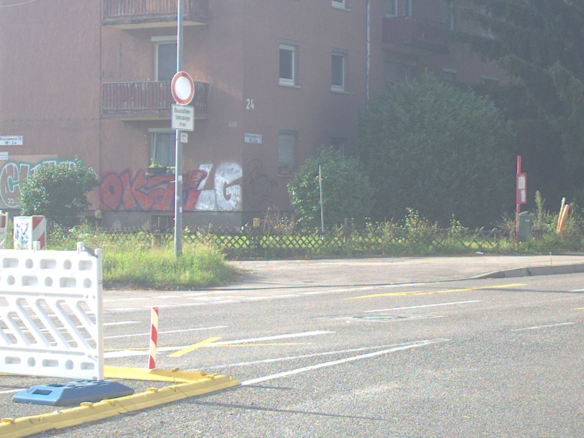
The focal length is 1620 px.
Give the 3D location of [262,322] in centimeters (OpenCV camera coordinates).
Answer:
(-36, 126, 1986)

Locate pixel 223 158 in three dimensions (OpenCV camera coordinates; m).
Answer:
(-2.06, -1.79, 48.80)

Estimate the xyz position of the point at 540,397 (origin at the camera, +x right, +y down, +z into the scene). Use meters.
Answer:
(1.93, 1.37, 12.57)

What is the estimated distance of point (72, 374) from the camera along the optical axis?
1214 centimetres

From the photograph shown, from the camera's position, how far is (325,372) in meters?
14.1

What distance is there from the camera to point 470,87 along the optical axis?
5107 cm

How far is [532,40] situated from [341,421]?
43.3 m

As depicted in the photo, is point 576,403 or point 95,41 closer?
point 576,403

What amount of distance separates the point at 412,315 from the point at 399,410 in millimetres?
9351

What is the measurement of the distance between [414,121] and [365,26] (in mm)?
5497

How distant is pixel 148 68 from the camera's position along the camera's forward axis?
164 ft

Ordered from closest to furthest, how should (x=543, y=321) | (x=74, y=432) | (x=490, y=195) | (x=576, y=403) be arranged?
1. (x=74, y=432)
2. (x=576, y=403)
3. (x=543, y=321)
4. (x=490, y=195)

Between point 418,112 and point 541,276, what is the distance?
19091 millimetres

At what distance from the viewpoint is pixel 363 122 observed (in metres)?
54.1

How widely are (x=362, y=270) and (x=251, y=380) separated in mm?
17739

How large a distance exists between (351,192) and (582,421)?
34.6m

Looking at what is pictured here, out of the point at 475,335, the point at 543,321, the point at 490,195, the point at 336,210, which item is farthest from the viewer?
the point at 490,195

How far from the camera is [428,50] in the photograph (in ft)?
187

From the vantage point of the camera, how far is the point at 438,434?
10.5m

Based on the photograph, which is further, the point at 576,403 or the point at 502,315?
the point at 502,315

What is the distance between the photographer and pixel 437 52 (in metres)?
57.4

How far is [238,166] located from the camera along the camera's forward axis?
4845 centimetres
